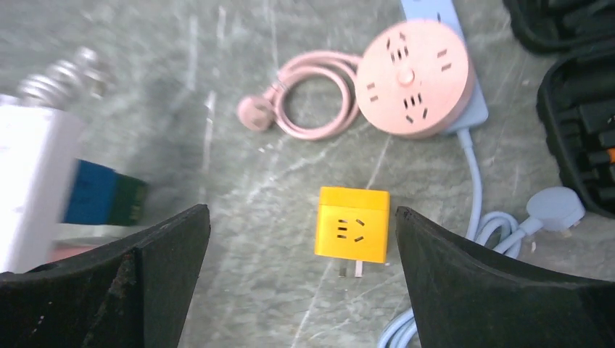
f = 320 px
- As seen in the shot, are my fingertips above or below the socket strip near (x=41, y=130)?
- The fingertips appear below the socket strip near (x=41, y=130) in the shot.
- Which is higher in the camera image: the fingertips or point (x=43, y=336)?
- In the camera image, the fingertips appear higher than point (x=43, y=336).
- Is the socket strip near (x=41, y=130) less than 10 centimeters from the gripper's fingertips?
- No
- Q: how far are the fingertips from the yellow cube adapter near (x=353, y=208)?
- 12.0 centimeters from the fingertips.
